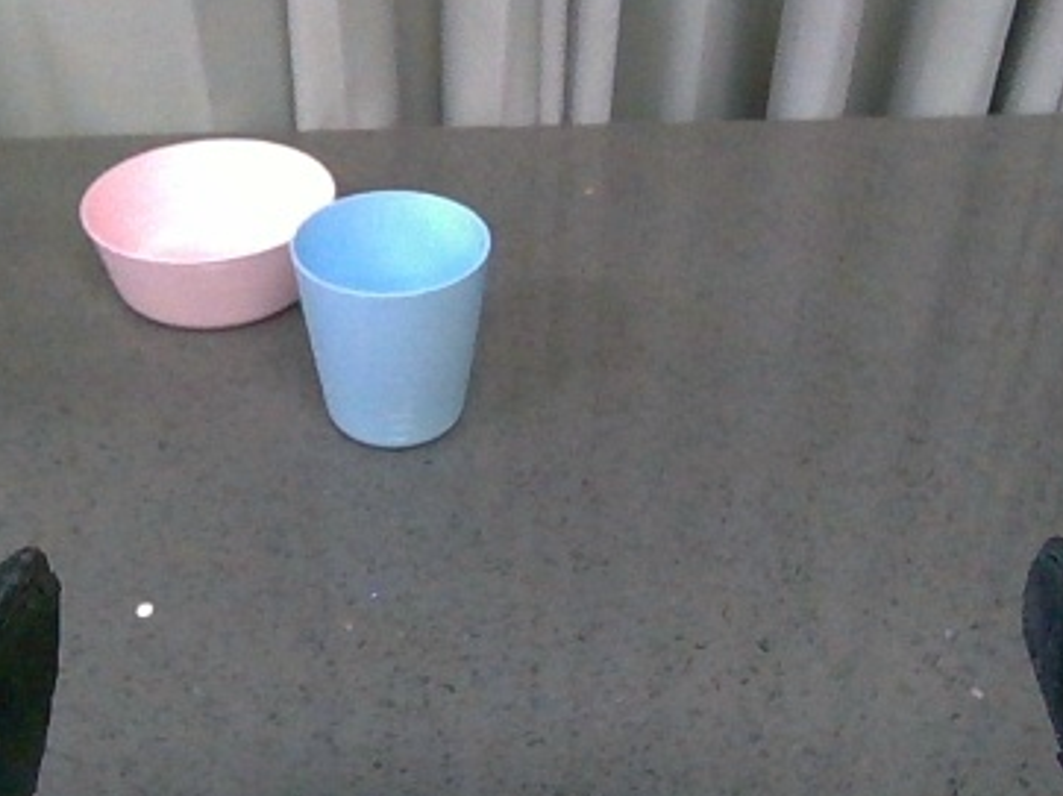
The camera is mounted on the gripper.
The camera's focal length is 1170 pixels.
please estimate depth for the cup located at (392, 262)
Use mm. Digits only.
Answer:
490
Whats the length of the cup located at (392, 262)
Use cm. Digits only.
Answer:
10.4
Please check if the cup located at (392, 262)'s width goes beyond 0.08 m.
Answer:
No.
